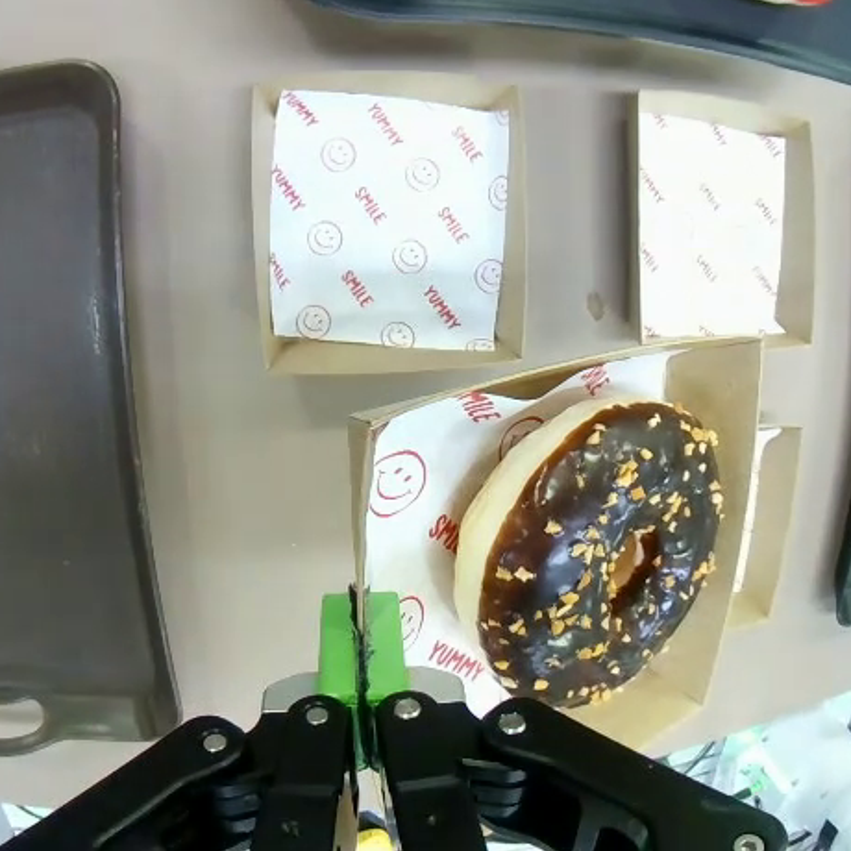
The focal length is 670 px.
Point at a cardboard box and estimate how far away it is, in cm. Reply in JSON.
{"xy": [287, 356], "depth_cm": 34.4}
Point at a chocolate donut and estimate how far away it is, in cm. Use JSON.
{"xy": [613, 476], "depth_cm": 15.5}
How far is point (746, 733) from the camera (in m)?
0.656
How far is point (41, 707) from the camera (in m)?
0.380
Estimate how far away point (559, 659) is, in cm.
16.5
